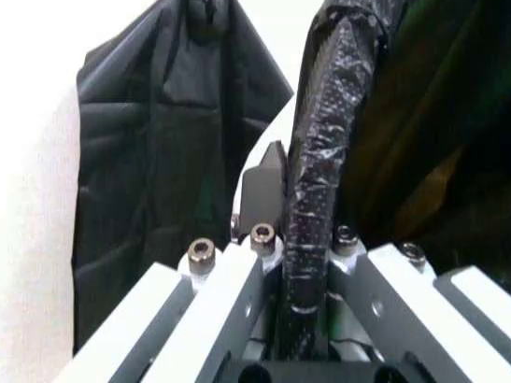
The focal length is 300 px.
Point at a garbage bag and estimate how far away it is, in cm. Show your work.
Location: (180, 93)
Endpoints: (80, 139), (252, 145)
Apparent size = sqrt((252 - 80)^2 + (145 - 139)^2) = 172 px
True size: about 20.2 cm
Depth = focal length * true size / apparent size = 300 * 20.2 / 172 = 35.2 cm
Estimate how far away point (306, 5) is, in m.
0.47
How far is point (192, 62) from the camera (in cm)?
37.8
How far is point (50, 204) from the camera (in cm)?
33.1
